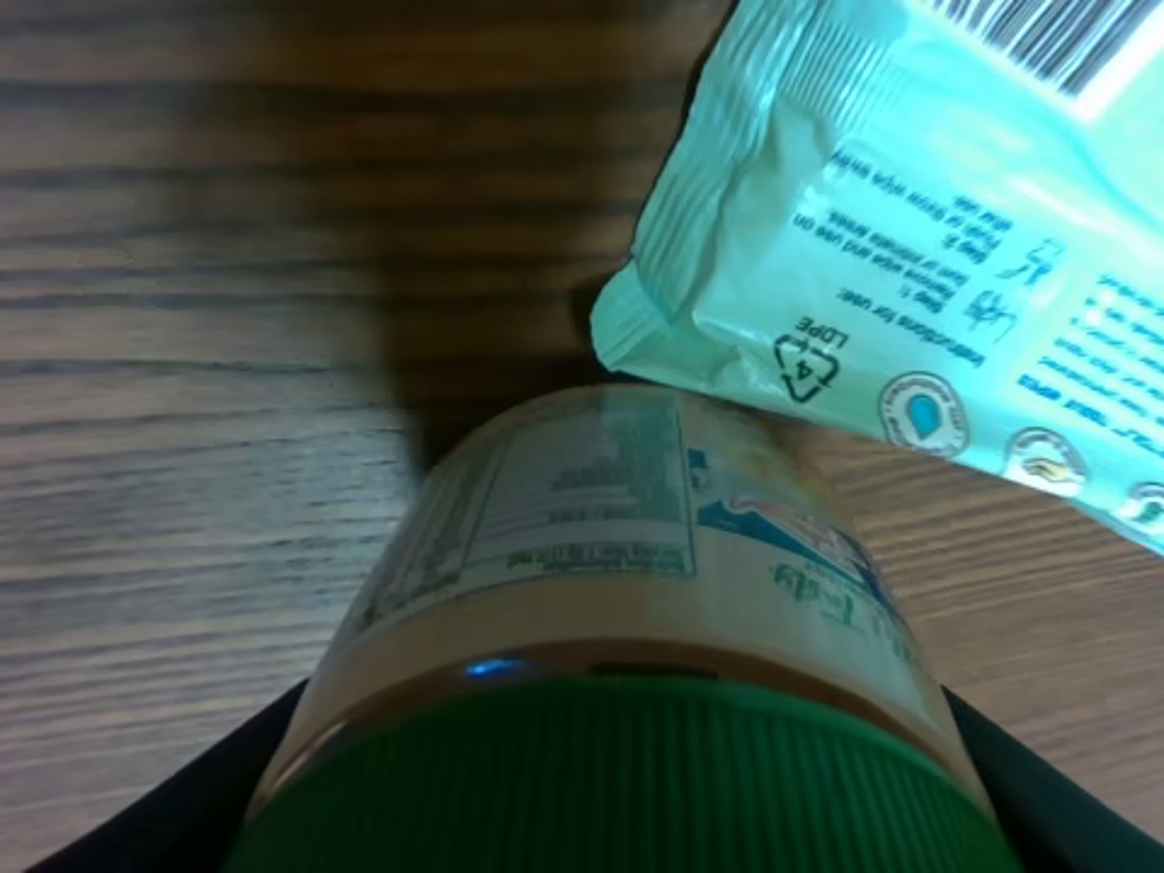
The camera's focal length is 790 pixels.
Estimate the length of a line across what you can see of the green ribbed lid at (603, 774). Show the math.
Real span: about 5.2 cm
Edges: (301, 774), (944, 774)
Apparent span = 944 - 301 = 643 px
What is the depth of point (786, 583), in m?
0.075
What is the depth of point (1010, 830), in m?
0.066
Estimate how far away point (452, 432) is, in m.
0.118
